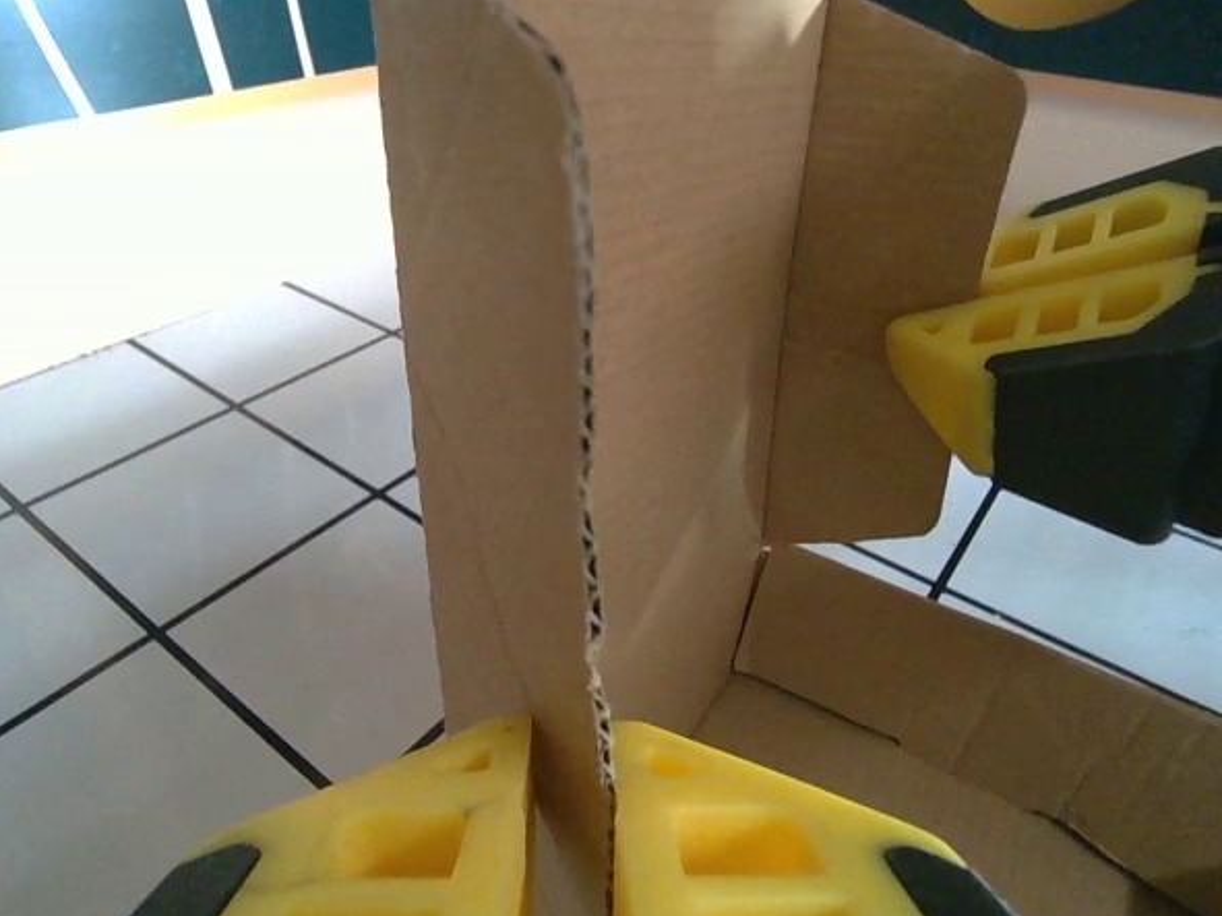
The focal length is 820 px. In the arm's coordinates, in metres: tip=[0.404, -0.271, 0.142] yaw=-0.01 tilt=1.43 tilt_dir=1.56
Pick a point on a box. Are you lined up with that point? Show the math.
Box: pixel (575, 242)
Going straight down, the gripper lands at: (568, 763)
Gap right in the picture ≈ -0.002 m
Gap up in the picture ≈ 0.001 m
Picture right, in the arm's axes = (cos(yaw), sin(yaw)) = (cos(-0.01), sin(-0.01)) = (1.000, -0.010)
Picture up, in the arm's axes = (-sin(yaw), cos(yaw)) = (0.010, 1.000)
Move = gap right * picture right + gap up * picture up = -0.002 * (1.000, -0.010) + 0.001 * (0.010, 1.000) = (-0.002, 0.001) m
New position = tip + move = (0.404, -0.271) + (-0.002, 0.001) = (0.402, -0.270) m
Length of the move = sqrt((-0.002)^2 + 0.001^2) = 0.002 m
Lined up (within 0.02 m)? 0.002 < 0.02, so yes
